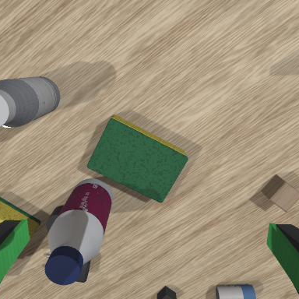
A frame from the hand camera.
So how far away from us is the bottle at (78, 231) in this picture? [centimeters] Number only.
26.1
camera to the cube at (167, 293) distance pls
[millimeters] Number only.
396
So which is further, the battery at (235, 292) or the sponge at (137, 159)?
battery
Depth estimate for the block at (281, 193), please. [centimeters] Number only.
34.1
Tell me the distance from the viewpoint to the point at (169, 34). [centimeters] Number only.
31.6
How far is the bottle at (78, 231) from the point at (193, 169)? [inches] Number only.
6.5
